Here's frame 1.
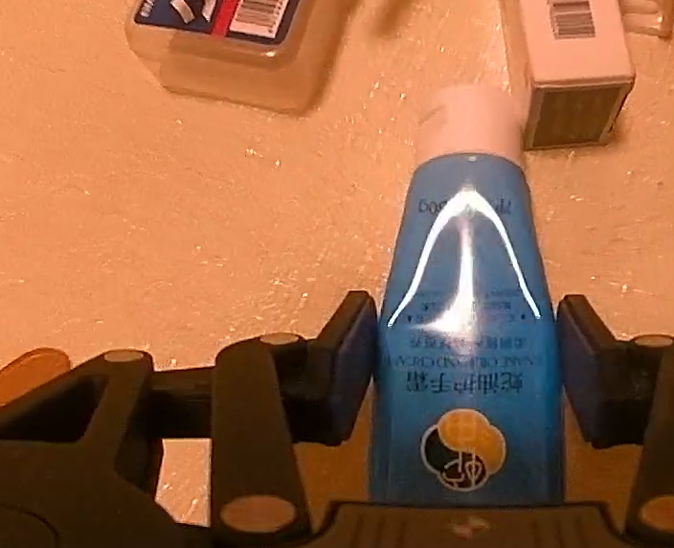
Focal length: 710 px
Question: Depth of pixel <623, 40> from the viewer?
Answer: 159 mm

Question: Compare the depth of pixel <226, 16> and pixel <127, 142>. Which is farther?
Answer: pixel <127, 142>

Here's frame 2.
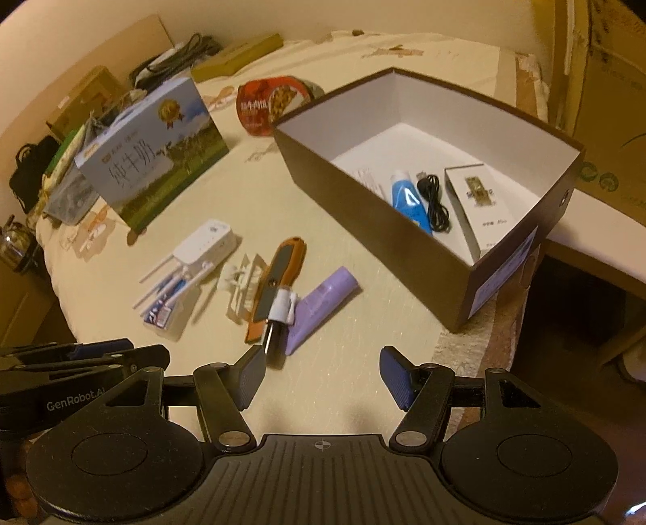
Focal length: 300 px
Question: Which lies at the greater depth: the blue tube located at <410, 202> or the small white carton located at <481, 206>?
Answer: the blue tube

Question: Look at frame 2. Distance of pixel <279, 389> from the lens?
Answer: 308 mm

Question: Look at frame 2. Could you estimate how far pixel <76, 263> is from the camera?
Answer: 590 mm

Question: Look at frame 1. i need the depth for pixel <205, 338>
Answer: 200 mm

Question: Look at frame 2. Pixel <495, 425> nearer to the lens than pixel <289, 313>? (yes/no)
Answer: yes

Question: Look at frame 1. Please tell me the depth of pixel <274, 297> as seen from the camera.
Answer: 199 mm

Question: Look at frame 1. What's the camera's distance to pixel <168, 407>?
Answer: 102 mm

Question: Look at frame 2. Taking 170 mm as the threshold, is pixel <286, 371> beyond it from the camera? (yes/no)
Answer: yes

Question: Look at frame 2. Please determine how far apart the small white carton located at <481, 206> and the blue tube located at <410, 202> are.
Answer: 92 mm

